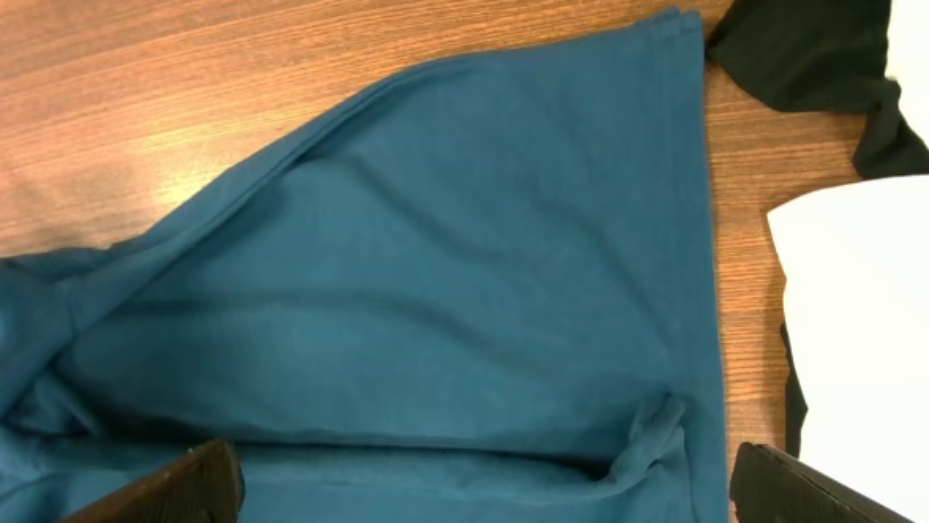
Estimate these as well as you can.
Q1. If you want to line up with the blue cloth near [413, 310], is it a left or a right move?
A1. Relative to my fingers, the blue cloth near [413, 310] is on my left.

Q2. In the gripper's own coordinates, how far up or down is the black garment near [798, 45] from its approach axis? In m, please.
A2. The up/down offset of the black garment near [798, 45] from the tool axis, in the gripper's own frame, is 0.072 m up.

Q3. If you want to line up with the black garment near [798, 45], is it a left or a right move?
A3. Relative to my fingers, the black garment near [798, 45] is on my right.

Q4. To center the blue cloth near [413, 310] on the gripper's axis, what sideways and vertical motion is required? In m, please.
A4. The in-plane displacement from the gripper axis to the blue cloth near [413, 310] amounts to 0.056 m left and 0.085 m down.

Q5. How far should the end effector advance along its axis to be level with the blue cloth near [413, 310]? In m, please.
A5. The axial distance from the jaws to the blue cloth near [413, 310] is 0.221 m.

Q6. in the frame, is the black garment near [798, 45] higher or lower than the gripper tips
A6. In the frame, the black garment near [798, 45] appears higher than the gripper tips.

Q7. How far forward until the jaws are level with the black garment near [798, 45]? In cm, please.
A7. The approach depth from the fingertips to the black garment near [798, 45] is about 22.6 cm.

